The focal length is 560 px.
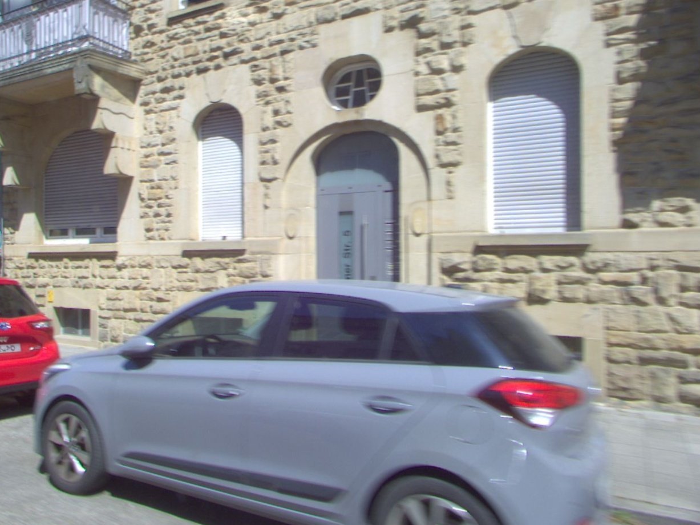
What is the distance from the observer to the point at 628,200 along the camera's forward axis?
6244 mm

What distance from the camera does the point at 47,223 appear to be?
10.2 meters

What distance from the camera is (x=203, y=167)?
28.5 ft

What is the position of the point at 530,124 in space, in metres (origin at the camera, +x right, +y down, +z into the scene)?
(2.07, -1.54, 6.81)

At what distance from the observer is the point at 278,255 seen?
786 centimetres

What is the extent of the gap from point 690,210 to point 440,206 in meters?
2.48

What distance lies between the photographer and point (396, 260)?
24.7 feet

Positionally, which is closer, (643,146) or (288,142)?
(643,146)

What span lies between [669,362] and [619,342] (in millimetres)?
459

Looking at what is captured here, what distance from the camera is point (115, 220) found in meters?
9.46

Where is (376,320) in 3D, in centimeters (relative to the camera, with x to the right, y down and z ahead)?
(13, 30, 302)

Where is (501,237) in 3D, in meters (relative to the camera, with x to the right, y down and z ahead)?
(1.69, -0.27, 6.61)

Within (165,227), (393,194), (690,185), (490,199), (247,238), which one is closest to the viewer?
(690,185)

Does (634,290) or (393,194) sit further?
(393,194)

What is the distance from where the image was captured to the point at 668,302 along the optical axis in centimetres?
607

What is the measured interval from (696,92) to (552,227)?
5.98ft

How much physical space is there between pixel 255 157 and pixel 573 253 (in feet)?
14.2

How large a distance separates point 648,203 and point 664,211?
0.15m

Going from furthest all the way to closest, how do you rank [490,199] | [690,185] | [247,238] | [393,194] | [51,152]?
[51,152], [247,238], [393,194], [490,199], [690,185]

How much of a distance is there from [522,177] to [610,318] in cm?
177

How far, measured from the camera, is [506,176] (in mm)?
6928

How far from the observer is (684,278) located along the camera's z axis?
603 cm

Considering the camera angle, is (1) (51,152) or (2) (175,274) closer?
(2) (175,274)
